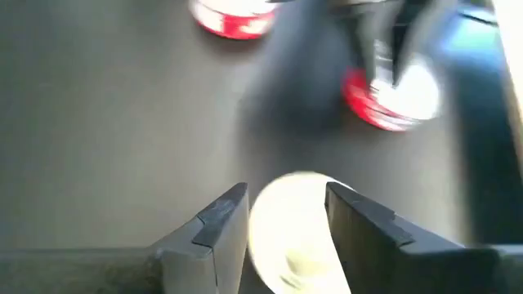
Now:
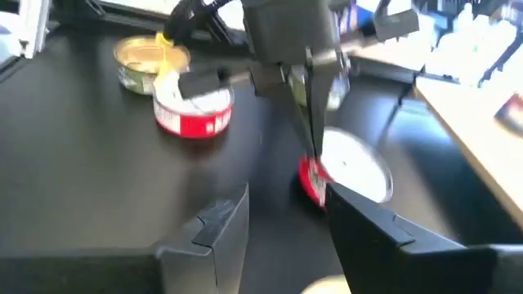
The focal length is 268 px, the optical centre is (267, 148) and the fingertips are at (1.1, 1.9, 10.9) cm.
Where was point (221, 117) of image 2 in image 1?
[265, 18]
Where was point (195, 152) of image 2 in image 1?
[234, 51]
